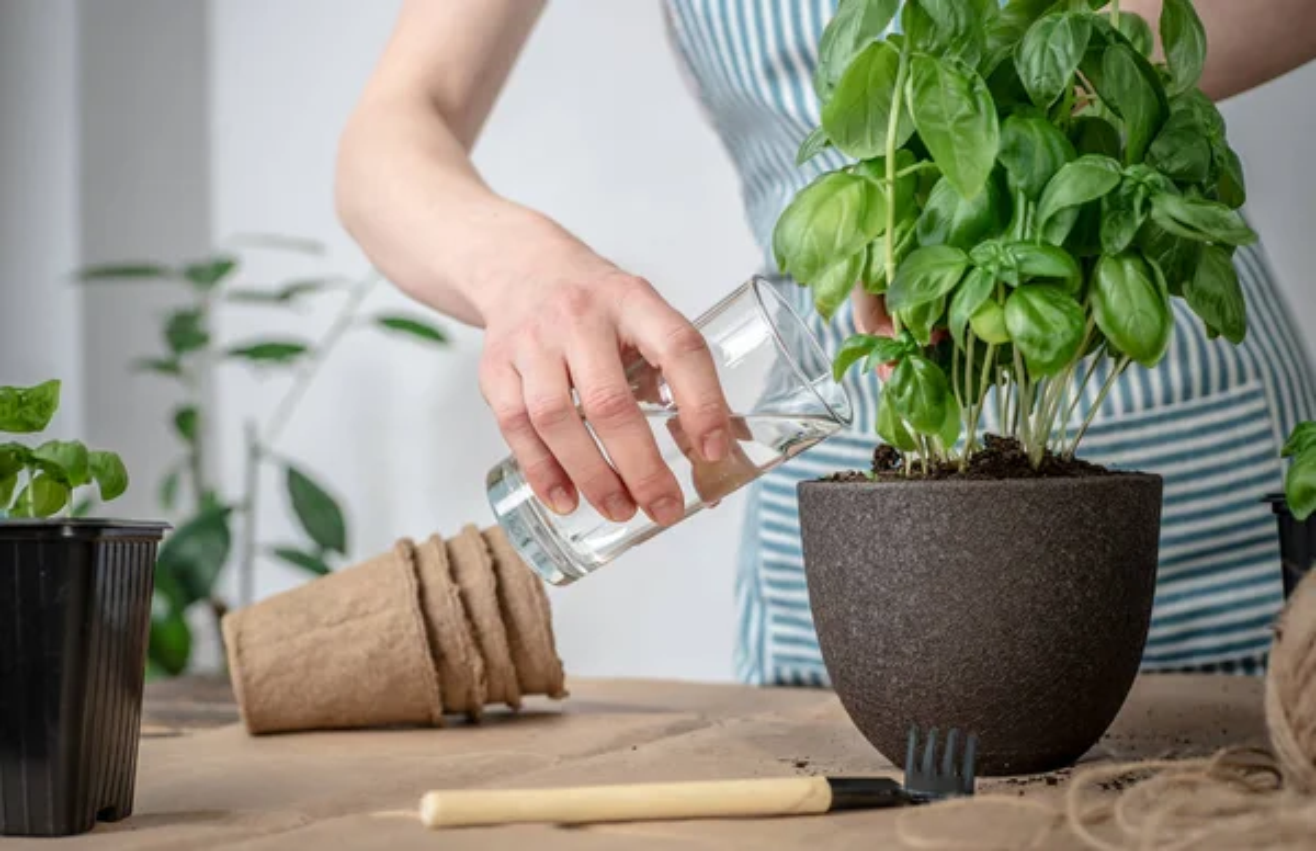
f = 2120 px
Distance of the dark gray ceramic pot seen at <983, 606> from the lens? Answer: Roughly 774 mm.
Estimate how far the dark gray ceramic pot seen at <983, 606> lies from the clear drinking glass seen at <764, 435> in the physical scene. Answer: Roughly 117 mm.
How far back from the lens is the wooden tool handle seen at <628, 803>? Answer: Roughly 704 mm.
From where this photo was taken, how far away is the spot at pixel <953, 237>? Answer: Roughly 765 mm.
